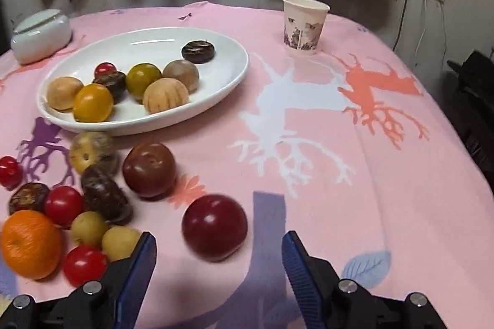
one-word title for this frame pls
Fruit
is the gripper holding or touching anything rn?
No, the jaws are open and not holding anything.
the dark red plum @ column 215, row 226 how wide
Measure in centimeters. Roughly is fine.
I'd put it at 4 cm.
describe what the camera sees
An open gripper over a table with a pink patterned cloth, with assorted round fruits and dark wrinkled items on the cloth and on a white plate, plus a paper cup and a lidded white pot at the back.
